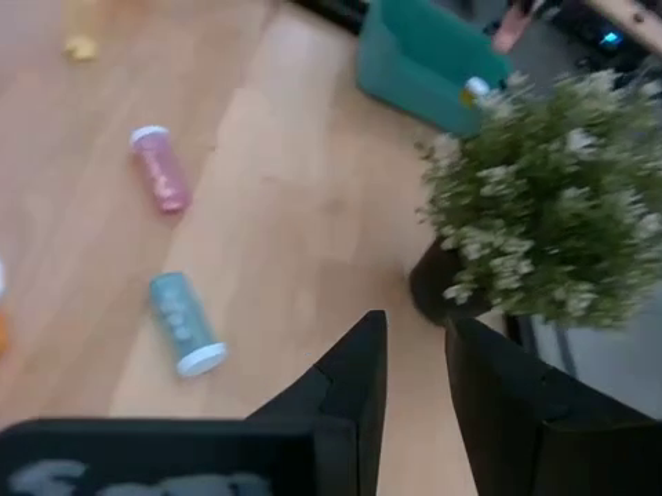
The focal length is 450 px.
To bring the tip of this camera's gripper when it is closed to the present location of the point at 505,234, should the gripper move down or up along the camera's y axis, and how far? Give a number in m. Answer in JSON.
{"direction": "up", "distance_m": 0.027}

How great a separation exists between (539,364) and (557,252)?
0.204 m

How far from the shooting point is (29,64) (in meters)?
0.355

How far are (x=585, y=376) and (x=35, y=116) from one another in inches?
76.36

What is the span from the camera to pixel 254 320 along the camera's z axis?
1.027 feet

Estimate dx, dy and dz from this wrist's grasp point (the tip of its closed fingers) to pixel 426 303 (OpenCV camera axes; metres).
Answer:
(0.060, 0.027, 0.260)

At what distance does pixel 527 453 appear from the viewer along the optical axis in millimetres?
60

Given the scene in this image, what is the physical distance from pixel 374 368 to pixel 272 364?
0.782 ft

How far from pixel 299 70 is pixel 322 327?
1.001 feet

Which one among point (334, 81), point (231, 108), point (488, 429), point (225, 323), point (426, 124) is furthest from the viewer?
point (426, 124)

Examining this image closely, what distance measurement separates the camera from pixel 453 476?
1.005ft

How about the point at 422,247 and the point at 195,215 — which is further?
the point at 422,247

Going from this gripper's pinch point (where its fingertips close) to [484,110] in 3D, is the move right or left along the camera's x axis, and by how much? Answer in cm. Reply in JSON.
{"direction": "right", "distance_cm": 7.2}

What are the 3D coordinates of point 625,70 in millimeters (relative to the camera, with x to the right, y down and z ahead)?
(2325, -1402, 3310)

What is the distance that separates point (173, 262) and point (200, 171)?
0.290ft

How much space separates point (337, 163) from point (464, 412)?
37.1 cm

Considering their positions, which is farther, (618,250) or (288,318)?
(288,318)

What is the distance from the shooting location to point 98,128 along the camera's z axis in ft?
1.141

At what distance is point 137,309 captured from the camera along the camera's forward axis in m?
0.286

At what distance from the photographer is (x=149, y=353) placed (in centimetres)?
27.4

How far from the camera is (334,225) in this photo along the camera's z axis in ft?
1.288

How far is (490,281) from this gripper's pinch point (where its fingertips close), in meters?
0.165

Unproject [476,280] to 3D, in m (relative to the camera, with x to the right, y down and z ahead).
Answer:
(0.087, 0.019, 0.259)

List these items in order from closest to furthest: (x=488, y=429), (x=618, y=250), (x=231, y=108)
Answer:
1. (x=488, y=429)
2. (x=618, y=250)
3. (x=231, y=108)

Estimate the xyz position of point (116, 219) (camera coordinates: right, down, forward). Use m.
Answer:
(-0.143, -0.019, 0.313)

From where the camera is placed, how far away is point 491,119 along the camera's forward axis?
0.853ft

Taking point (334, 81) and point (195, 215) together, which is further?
point (334, 81)
